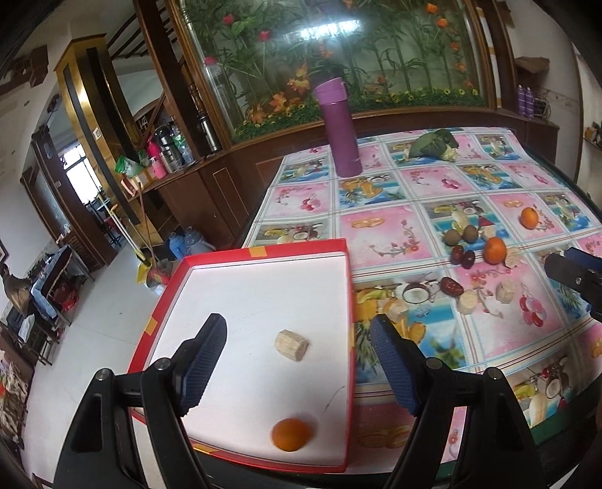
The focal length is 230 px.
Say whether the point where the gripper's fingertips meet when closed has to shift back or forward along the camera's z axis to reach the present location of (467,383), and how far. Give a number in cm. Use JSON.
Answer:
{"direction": "back", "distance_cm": 7.2}

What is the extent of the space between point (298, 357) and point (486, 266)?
255 millimetres

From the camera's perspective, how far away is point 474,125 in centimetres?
96.0

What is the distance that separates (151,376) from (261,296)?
23.1 cm

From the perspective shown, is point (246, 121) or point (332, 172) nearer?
point (332, 172)

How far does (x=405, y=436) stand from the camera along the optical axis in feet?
0.441

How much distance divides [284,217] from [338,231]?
0.118 metres

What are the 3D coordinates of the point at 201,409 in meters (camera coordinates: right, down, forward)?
(-0.102, 0.163, 0.189)

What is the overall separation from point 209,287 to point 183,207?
1472mm

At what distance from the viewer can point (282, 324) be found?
0.254 meters

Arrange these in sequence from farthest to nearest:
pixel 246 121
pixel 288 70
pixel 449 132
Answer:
pixel 246 121
pixel 288 70
pixel 449 132

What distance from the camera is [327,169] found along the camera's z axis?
22.30 inches

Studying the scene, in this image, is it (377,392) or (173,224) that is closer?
(377,392)

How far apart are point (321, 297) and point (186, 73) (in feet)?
6.010

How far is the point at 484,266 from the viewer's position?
227mm

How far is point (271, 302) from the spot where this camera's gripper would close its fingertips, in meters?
0.156

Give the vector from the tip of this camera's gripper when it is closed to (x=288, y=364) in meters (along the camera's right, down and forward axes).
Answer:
(-0.010, 0.076, 0.085)

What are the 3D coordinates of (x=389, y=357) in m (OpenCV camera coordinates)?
(0.038, 0.043, 0.085)

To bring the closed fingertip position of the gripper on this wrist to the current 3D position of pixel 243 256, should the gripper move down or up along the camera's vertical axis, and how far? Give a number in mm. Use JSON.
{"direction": "up", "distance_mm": 32}

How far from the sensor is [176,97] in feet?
3.761

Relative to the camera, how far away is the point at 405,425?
142mm

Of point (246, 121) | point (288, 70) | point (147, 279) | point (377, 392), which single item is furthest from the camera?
point (147, 279)

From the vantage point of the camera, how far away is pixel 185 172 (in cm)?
136.0

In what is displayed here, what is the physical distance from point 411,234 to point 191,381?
12.84 inches

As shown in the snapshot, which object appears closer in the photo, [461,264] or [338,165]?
[461,264]

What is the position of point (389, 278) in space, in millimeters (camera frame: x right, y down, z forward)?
(111, 29, 269)

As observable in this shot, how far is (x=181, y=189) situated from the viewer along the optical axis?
4.692 feet
